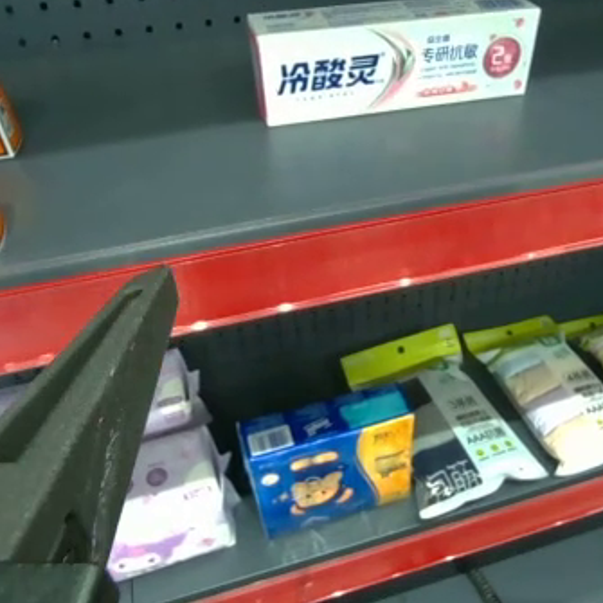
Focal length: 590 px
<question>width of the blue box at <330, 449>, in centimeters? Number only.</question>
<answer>15.7</answer>
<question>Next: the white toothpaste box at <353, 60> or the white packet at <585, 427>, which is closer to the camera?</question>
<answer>white toothpaste box</answer>
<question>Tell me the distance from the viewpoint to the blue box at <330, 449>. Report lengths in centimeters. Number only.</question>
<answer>54.1</answer>
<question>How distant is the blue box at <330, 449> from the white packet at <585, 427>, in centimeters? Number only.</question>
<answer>32.1</answer>
